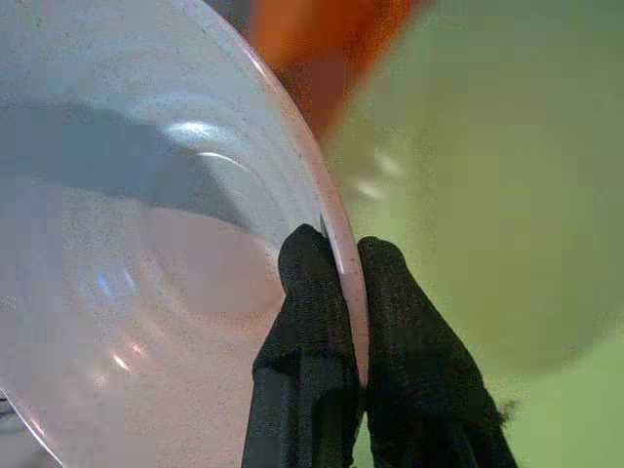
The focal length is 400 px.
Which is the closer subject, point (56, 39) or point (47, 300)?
point (56, 39)

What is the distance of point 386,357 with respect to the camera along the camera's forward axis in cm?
6.3

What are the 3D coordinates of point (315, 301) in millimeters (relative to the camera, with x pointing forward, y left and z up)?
(68, 0, -11)

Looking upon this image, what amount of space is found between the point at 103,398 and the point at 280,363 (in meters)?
0.136

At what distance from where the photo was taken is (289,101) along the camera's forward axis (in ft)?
0.219

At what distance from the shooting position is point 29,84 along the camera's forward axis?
0.125 m

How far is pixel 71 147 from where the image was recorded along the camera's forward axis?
14.3cm

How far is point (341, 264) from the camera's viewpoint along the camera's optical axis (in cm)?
7.1

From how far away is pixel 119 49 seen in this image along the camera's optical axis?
0.111m

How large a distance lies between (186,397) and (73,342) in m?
0.055

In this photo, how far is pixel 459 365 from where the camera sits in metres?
0.062

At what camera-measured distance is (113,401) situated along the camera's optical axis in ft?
0.531

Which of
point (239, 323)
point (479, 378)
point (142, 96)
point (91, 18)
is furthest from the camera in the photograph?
point (239, 323)

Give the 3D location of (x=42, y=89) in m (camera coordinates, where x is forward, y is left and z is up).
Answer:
(0.127, 0.089, 0.050)

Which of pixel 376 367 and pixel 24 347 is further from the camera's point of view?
pixel 24 347

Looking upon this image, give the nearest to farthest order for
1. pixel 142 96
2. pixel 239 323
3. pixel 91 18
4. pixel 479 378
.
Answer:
pixel 479 378 < pixel 91 18 < pixel 142 96 < pixel 239 323

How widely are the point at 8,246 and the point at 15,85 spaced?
0.217 ft

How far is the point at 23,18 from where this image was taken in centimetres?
10.8

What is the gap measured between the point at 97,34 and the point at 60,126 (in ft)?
0.146

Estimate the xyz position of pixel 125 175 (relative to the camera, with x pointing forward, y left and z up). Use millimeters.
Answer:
(149, 72, 24)

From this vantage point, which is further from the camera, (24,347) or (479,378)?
(24,347)

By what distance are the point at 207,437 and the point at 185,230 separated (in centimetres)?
7.9

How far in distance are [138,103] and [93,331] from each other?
0.100m
